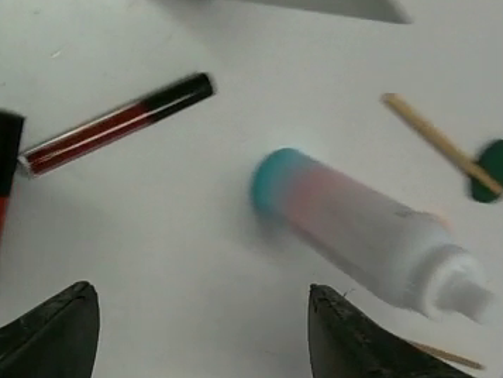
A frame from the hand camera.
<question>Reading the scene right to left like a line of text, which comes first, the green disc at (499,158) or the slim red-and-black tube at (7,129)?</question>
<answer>the green disc</answer>
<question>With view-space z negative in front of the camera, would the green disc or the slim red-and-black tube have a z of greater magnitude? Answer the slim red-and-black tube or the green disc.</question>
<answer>the green disc</answer>
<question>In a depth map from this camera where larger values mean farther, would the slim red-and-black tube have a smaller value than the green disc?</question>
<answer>yes</answer>
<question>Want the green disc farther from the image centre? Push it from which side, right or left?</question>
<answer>left</answer>
